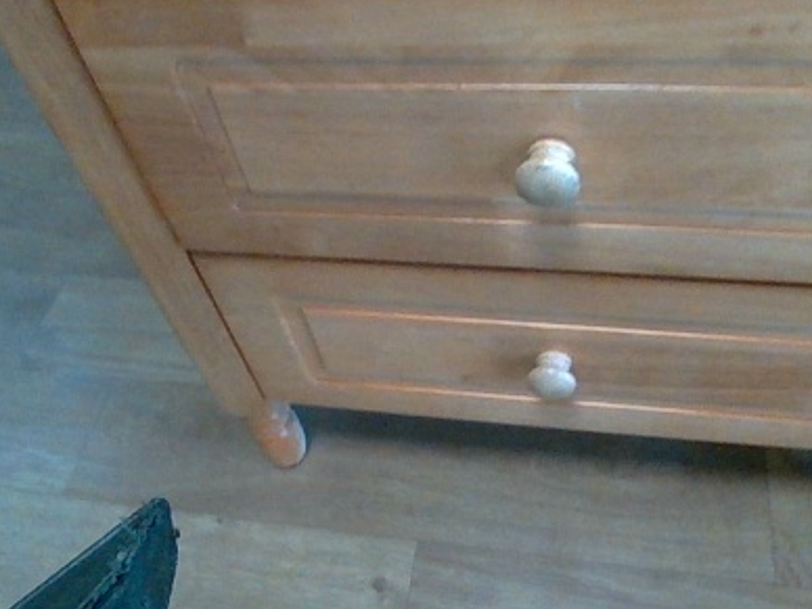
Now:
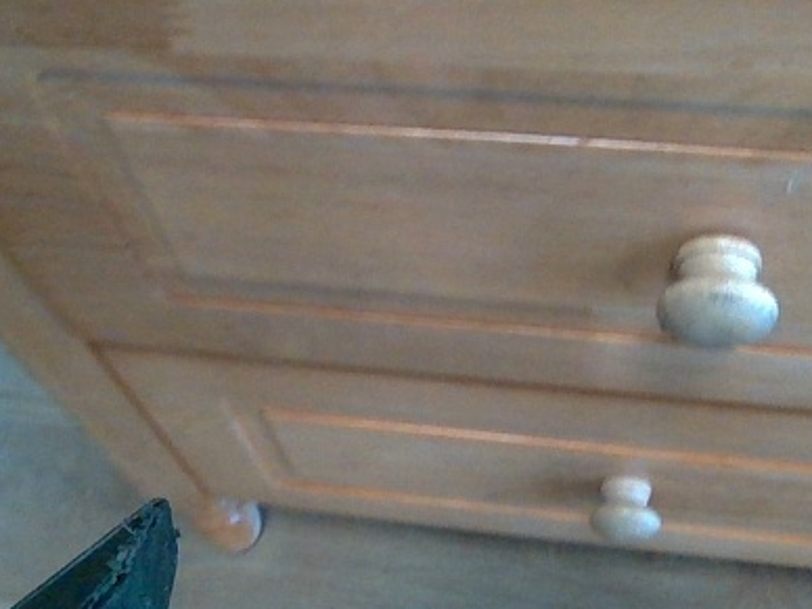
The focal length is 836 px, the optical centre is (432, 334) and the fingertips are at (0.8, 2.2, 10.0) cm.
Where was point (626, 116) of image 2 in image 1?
[480, 69]
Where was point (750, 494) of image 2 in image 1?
[640, 362]
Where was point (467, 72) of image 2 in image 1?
[395, 48]
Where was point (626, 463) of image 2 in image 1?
[548, 336]
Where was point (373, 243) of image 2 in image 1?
[359, 160]
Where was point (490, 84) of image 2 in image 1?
[408, 55]
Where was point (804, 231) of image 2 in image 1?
[594, 133]
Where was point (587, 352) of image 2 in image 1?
[496, 234]
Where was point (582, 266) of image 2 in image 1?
[478, 167]
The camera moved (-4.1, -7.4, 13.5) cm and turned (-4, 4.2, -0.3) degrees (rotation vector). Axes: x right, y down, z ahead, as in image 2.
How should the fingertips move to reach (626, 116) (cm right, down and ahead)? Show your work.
Same point in image 1: (480, 69)
Lens distortion: small
Corrected for the turn = (480, 69) rotated by (4, -4.2, 0.3) degrees = (421, 4)
Disparity in x = 421 − 626 = -205 px
Pixels from centre = 421 − 432 = -11 px
Depth = (focal length × move right − pixels from centre × move ahead) ÷ disparity = (836 × (-4.1) − (-11) × 13.5) ÷ (-205) = (-3427.6 − (-148.5)) ÷ (-205) = -3279.1 ÷ (-205) = 16.0 cm
Right of the camera = (x − centre x) × depth ÷ focal length = (626 − 432) × 16.0 ÷ 836 = 3.7 cm
Down from the camera = (y − centre y) × depth ÷ focal length = (116 − 334) × 16.0 ÷ 836 = -4.2 cm
Offset = (right, down, depth) − fingertips = (3.7, -4.2, 16.0) − (0.8, 2.2, 10.0) = (2.9, -6.4, 6.0) cm
Between the fingers? no
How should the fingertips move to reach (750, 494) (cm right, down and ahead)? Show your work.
Same point in image 1: (640, 362)
Lens distortion: small
Corrected for the turn = (640, 362) rotated by (4, -4.2, 0.3) degrees = (576, 305)
Disparity in y = 305 − 494 = -189 px
Pixels from centre = 305 − 334 = -29 px
Depth = (focal length × move down − pixels from centre × move ahead) ÷ disparity = (836 × (-7.4) − (-29) × 13.5) ÷ (-189) = (-6186.4 − (-391.5)) ÷ (-189) = -5794.9 ÷ (-189) = 30.7 cm
Right of the camera = (x − centre x) × depth ÷ focal length = (750 − 432) × 30.7 ÷ 836 = 11.7 cm
Down from the camera = (y − centre y) × depth ÷ focal length = (494 − 334) × 30.7 ÷ 836 = 5.9 cm
Offset = (right, down, depth) − fingertips = (11.7, 5.9, 30.7) − (0.8, 2.2, 10.0) = (10.9, 3.7, 20.7) cm
Between the fingers? no
